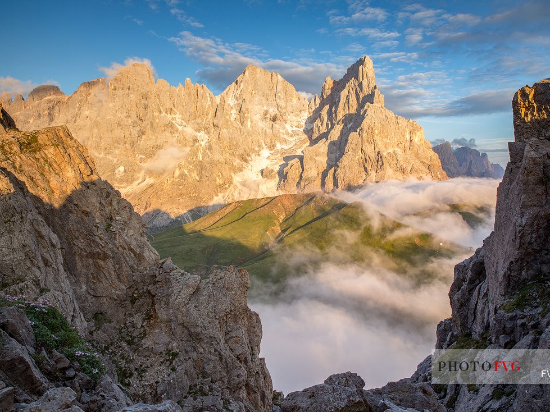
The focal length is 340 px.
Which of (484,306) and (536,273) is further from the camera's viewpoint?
(484,306)

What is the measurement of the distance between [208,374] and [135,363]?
25.3ft

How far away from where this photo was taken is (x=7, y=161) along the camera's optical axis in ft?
131

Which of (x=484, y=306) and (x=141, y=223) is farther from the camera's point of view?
(x=141, y=223)

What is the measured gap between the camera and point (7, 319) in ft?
60.3

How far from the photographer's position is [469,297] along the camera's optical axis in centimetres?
4699

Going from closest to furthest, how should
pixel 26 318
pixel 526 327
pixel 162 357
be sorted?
pixel 26 318, pixel 526 327, pixel 162 357

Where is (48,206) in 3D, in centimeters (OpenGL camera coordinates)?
(-2717, -3, -4147)

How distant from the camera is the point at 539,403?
22268 mm

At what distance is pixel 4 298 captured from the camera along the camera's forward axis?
26.0m

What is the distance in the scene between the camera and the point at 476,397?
97.6ft

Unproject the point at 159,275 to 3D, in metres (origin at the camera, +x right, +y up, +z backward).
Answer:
(-15.08, -9.10, -45.00)

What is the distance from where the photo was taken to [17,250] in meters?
32.7

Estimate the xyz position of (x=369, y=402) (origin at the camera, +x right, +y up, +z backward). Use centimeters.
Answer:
(593, -1225, -2107)

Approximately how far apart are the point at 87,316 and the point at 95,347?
5.21m

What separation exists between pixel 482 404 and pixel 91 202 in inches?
1926

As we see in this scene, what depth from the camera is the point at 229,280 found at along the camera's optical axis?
47116mm

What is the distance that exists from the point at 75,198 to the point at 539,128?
56.9m

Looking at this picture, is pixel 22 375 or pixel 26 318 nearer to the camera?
pixel 22 375

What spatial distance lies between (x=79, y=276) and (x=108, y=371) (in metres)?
15.0

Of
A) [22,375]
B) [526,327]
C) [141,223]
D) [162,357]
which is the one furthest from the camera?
[141,223]

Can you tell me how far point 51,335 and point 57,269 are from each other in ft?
55.7

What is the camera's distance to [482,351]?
113ft
